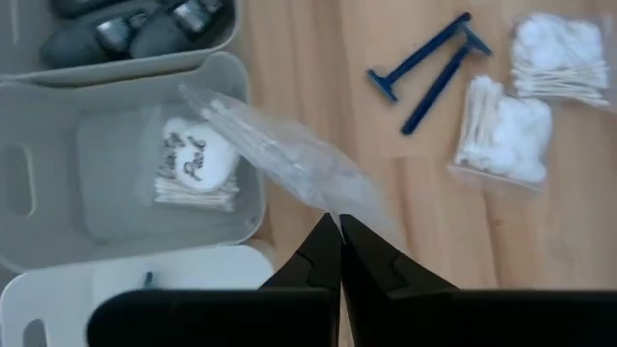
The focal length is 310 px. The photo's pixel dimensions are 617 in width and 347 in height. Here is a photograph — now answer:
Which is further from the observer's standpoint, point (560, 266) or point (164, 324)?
point (560, 266)

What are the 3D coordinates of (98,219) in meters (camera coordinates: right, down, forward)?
(-0.202, 0.040, 0.294)

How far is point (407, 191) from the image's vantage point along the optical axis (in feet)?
0.979

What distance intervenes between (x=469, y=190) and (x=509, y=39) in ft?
0.507

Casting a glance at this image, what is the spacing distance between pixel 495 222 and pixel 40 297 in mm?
395

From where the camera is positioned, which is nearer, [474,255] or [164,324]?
[164,324]

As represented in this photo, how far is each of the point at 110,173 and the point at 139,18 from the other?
14.5cm

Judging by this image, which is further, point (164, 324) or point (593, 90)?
point (593, 90)

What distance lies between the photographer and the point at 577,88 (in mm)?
282

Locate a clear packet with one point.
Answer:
(288, 153)

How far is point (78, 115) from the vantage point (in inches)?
11.37

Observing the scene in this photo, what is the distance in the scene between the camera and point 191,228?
11.45 inches

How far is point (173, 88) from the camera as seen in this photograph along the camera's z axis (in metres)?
0.268

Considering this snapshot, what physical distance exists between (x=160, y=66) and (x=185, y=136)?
0.207ft

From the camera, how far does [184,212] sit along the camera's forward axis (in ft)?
0.952

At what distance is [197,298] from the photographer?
3.5 cm

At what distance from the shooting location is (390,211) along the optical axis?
29.8 cm

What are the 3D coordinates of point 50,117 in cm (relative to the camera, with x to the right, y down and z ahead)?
(-22.4, -5.2, 26.6)
